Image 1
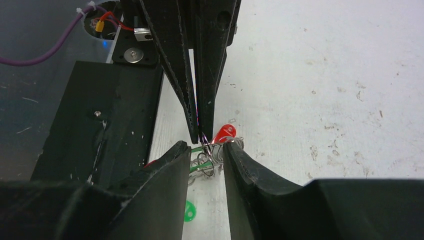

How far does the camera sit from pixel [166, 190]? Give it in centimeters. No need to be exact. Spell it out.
Seven centimetres

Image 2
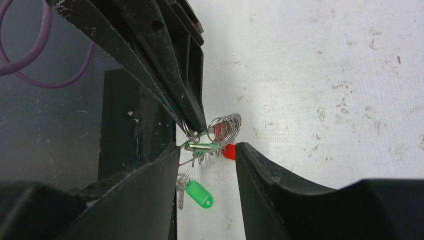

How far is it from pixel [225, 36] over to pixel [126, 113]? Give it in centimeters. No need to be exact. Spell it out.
Twenty-two centimetres

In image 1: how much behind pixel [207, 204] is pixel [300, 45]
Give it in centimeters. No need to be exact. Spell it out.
Twelve centimetres

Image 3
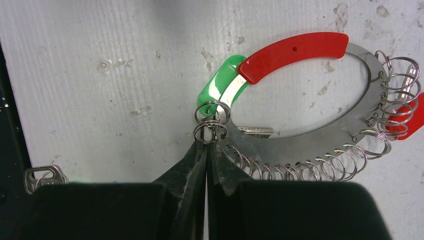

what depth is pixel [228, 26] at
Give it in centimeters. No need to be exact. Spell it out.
Fifteen centimetres

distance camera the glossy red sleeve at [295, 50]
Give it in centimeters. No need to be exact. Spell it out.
Fifteen centimetres

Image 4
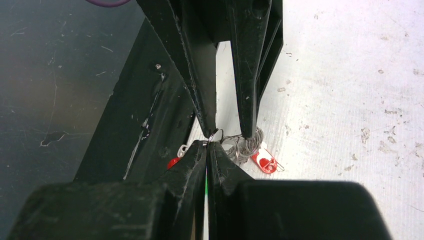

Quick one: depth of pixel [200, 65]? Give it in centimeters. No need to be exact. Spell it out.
Fourteen centimetres

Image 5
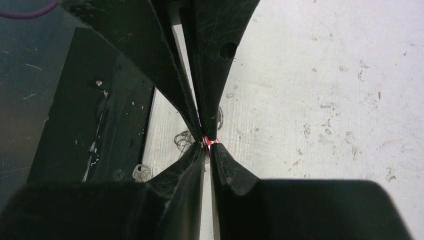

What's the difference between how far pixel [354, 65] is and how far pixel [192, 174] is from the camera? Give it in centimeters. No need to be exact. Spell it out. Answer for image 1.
Ten centimetres

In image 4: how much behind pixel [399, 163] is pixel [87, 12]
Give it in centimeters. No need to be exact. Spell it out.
Twelve centimetres

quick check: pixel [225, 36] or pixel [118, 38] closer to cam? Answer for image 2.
Pixel [118, 38]

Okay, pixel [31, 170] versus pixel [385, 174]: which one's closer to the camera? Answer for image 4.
Pixel [385, 174]

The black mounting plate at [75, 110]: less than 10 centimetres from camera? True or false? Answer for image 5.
False

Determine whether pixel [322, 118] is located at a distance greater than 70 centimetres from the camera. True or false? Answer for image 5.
False

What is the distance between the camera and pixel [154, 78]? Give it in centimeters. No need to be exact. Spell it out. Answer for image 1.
Thirty-three centimetres

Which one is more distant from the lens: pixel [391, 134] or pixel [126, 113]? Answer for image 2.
Pixel [126, 113]

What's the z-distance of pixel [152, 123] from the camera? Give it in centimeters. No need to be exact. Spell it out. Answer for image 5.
Thirty centimetres

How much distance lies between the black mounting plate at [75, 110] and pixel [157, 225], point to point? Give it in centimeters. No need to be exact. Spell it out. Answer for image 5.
Thirty-one centimetres

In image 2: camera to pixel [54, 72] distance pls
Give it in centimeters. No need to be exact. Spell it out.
Forty-three centimetres

